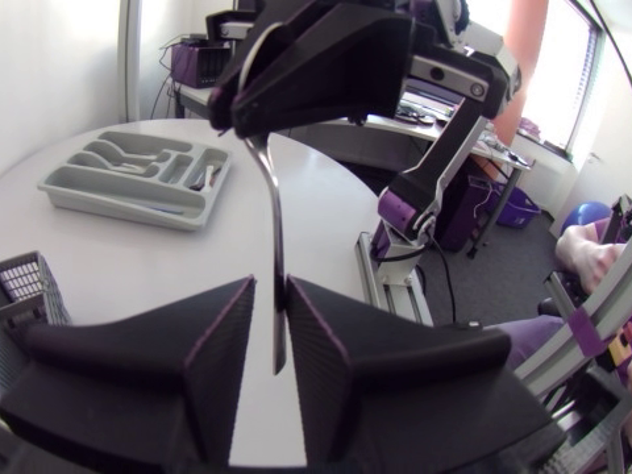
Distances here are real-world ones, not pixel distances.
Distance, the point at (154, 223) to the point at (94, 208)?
128mm
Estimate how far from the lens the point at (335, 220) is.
594mm
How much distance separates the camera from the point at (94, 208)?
424mm
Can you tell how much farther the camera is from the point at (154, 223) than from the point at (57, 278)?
131mm
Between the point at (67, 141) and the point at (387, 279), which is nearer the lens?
The point at (387, 279)
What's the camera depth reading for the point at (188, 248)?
445mm
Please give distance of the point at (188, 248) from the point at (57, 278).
225mm
